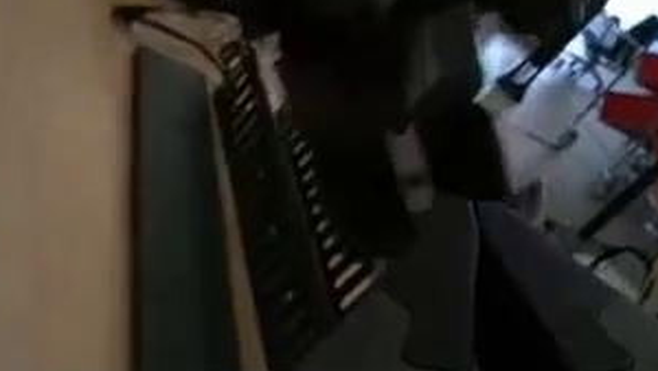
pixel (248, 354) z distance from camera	14 in.
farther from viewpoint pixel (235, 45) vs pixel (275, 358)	Pixel (235, 45).
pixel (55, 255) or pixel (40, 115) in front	Pixel (55, 255).
